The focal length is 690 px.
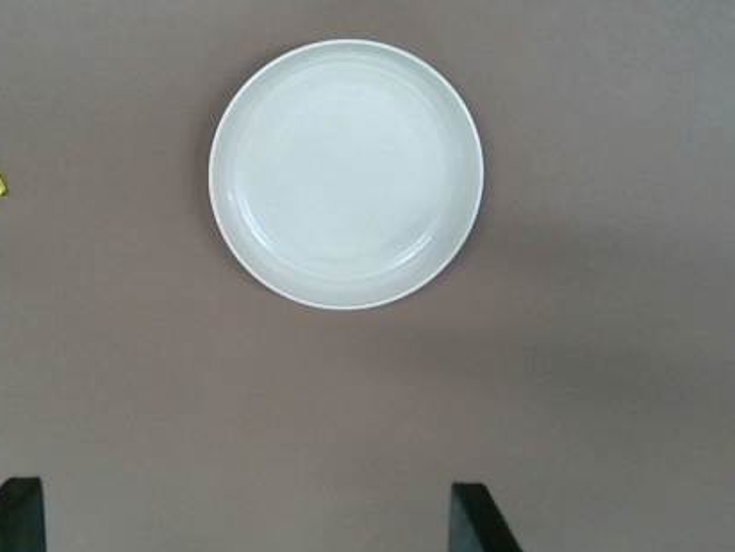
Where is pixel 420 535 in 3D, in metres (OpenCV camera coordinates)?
(0.046, 0.230, 0.631)

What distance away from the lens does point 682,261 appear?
563 millimetres

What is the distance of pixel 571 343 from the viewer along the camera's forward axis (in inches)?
22.81

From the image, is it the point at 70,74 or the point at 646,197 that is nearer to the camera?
the point at 70,74

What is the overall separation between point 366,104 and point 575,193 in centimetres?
17.4

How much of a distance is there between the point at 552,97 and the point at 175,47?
277 mm

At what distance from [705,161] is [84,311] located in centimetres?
49.6

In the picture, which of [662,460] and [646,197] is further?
[662,460]

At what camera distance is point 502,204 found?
0.538 metres

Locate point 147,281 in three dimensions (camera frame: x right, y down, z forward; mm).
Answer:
(-176, 4, 539)

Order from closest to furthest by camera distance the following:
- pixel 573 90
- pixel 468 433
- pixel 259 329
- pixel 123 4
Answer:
pixel 123 4 → pixel 573 90 → pixel 259 329 → pixel 468 433

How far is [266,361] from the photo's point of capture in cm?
56.8

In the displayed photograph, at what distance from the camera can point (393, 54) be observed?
47.5 cm

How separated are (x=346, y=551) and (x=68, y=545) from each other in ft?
0.833

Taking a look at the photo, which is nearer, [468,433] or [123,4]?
[123,4]

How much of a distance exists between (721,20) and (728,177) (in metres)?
0.115

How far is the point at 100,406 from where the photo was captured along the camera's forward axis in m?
0.572

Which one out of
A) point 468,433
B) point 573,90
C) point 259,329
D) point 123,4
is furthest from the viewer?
point 468,433

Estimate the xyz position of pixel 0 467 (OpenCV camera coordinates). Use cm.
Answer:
(-32.3, 16.9, 58.5)

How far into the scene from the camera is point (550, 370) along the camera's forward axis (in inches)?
23.07

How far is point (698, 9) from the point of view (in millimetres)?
503

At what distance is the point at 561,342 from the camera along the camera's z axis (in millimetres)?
578

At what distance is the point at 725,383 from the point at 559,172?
0.232 meters
